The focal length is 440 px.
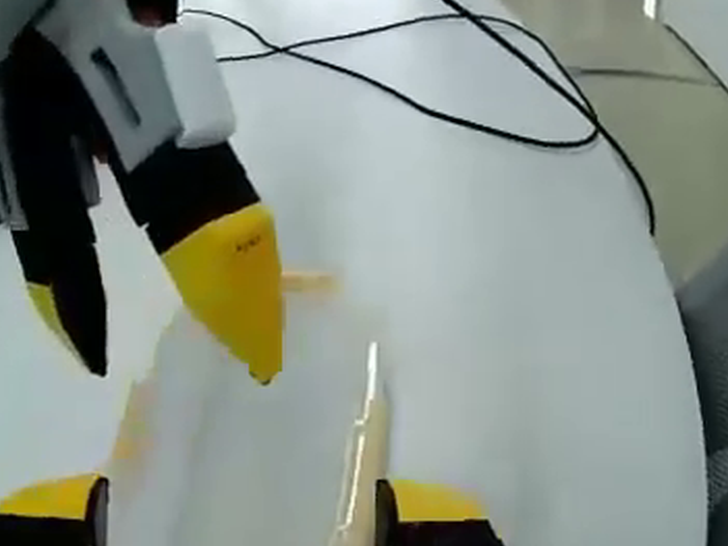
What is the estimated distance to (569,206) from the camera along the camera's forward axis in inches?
11.71

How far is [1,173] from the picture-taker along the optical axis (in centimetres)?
11.4

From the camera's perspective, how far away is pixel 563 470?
20.1 cm

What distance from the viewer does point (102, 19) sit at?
81 mm

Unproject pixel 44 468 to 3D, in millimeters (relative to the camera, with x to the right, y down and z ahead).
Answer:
(-214, 141, 224)

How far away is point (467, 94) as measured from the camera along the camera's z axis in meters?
0.389

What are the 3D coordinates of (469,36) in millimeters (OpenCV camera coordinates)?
(142, -272, 457)

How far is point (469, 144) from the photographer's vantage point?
1.139 feet

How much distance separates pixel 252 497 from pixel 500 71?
0.430 metres

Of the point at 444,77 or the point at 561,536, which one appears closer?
the point at 561,536

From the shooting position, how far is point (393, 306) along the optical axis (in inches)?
10.73

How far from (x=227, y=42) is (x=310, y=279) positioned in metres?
0.456

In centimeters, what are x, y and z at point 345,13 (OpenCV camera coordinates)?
(-0.4, -36.3, 54.5)

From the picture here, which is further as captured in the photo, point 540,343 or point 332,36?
point 332,36

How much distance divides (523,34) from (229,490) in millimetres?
538

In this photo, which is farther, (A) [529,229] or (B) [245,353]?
(A) [529,229]

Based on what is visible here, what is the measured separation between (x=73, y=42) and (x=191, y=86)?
0.038 meters

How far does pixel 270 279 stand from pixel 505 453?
170 millimetres

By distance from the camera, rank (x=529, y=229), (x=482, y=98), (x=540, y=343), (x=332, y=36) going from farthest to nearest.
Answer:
1. (x=332, y=36)
2. (x=482, y=98)
3. (x=529, y=229)
4. (x=540, y=343)

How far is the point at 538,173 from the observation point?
1.047 ft

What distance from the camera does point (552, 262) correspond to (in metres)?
0.274

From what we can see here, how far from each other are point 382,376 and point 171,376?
0.450 feet

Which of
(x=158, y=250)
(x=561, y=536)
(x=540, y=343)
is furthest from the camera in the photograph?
(x=540, y=343)
